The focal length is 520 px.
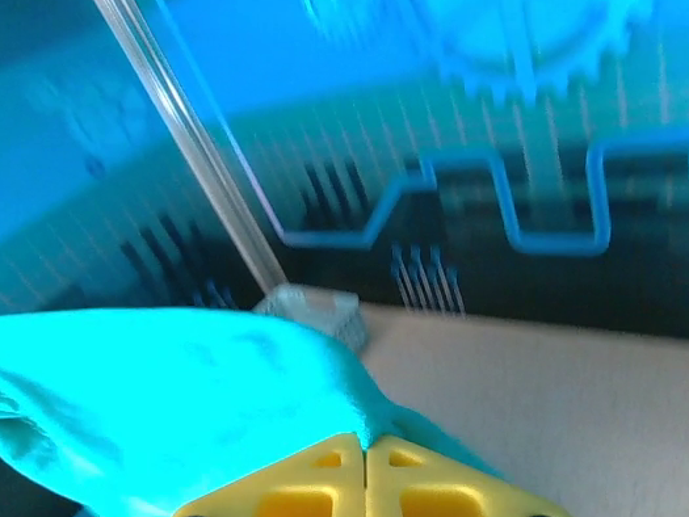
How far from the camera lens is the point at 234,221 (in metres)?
1.023

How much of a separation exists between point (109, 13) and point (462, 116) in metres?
0.595

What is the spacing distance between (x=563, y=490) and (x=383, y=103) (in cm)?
51.9

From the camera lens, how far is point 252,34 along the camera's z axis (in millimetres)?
746

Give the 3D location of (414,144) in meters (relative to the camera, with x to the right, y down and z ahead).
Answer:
(0.095, -0.155, 0.702)

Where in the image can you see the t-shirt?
(159, 395)

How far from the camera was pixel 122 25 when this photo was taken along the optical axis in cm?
83.6

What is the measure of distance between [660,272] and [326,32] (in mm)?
516

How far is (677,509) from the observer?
0.490m

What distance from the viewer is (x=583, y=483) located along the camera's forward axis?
1.794ft

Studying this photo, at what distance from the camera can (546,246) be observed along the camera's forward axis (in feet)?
2.219

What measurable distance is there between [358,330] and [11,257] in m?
0.531

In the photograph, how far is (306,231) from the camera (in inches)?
37.76

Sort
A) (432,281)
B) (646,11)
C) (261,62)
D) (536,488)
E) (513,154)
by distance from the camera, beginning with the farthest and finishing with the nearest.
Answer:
(432,281), (261,62), (513,154), (536,488), (646,11)

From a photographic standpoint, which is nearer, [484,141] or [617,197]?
[617,197]

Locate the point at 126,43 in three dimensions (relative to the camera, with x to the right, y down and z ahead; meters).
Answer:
(-0.357, -0.352, 0.855)

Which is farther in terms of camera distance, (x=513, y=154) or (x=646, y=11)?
(x=513, y=154)

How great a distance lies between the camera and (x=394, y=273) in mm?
887
